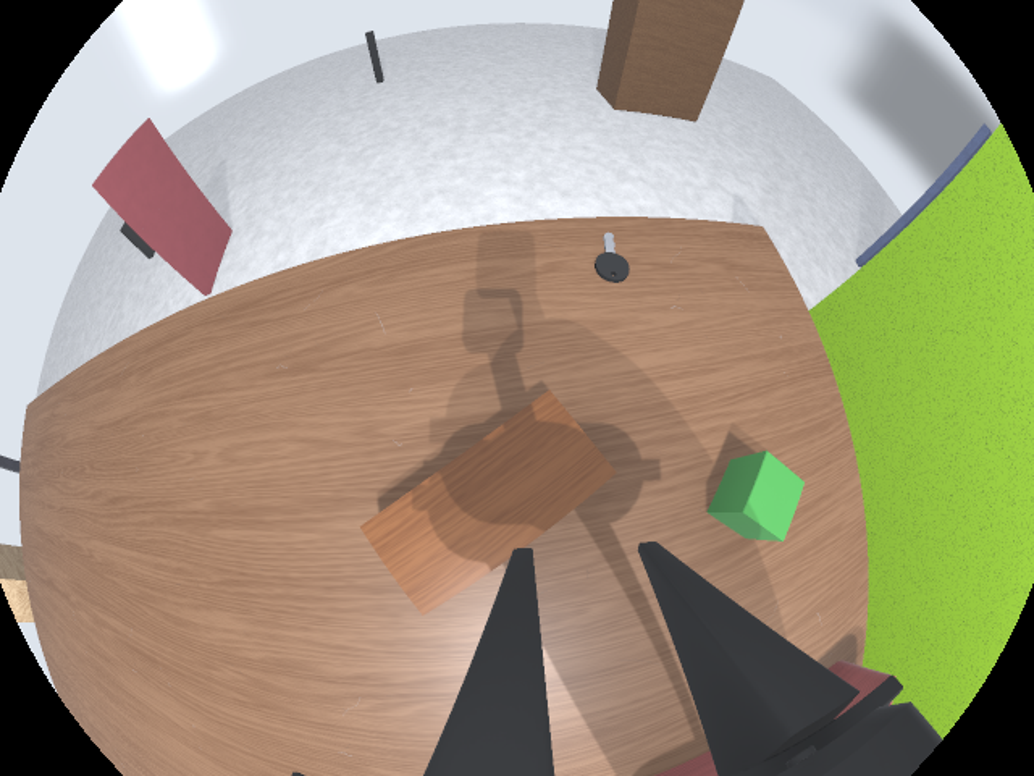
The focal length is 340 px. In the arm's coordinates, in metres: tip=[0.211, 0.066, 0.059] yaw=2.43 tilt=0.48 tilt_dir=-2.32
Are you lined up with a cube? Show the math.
Cube: at (756, 497)
Going straight down, the gripper lands at: (558, 532)
Gap right in the image: about 0.103 m
Gap up in the image: about 0.011 m
Image right, in the arm's axes = (cos(yaw), sin(yaw)) = (cos(2.43), sin(2.43)) = (-0.757, 0.653)
Image up, in the arm's axes = (-sin(yaw), cos(yaw)) = (-0.653, -0.757)
Move = gap right * image right + gap up * image up = 0.103 * (-0.757, 0.653) + 0.011 * (-0.653, -0.757) = (-0.085, 0.059) m
New position = tip + move = (0.211, 0.066) + (-0.085, 0.059) = (0.126, 0.125) m
Length of the move = sqrt((-0.085)^2 + 0.059^2) = 0.103 m
Lined up (within 0.02 m)? 0.103 >= 0.02, so no
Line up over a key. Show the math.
Key: at (611, 262)
Going straight down, the gripper lands at: (558, 532)
Gap right in the image: about 0.042 m
Gap up in the image: about 0.176 m
Image right, in the arm's axes = (cos(yaw), sin(yaw)) = (cos(2.43), sin(2.43)) = (-0.757, 0.653)
Image up, in the arm's axes = (-sin(yaw), cos(yaw)) = (-0.653, -0.757)
Move = gap right * image right + gap up * image up = 0.042 * (-0.757, 0.653) + 0.176 * (-0.653, -0.757) = (-0.147, -0.106) m
New position = tip + move = (0.211, 0.066) + (-0.147, -0.106) = (0.064, -0.040) m
Length of the move = sqrt((-0.147)^2 + (-0.106)^2) = 0.181 m
Already lined up (within 0.02 m)? 0.181 >= 0.02, so no
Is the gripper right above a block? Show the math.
Block: at (487, 503)
Going straight down, the gripper lands at: (558, 532)
Gap right in the image: about -0.038 m
Gap up in the image: about 0.016 m
Image right, in the arm's axes = (cos(yaw), sin(yaw)) = (cos(2.43), sin(2.43)) = (-0.757, 0.653)
Image up, in the arm's axes = (-sin(yaw), cos(yaw)) = (-0.653, -0.757)
Move = gap right * image right + gap up * image up = -0.038 * (-0.757, 0.653) + 0.016 * (-0.653, -0.757) = (0.018, -0.037) m
New position = tip + move = (0.211, 0.066) + (0.018, -0.037) = (0.229, 0.029) m
Length of the move = sqrt(0.018^2 + (-0.037)^2) = 0.041 m
Lined up (within 0.02 m)? 0.041 >= 0.02, so no
